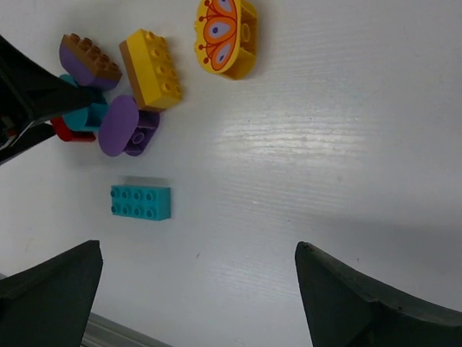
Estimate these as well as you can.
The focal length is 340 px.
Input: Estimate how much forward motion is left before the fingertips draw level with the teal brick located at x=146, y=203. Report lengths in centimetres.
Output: About 13.5 cm, forward only.
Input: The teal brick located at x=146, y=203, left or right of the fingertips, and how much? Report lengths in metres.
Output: Should be 0.058 m to the left.
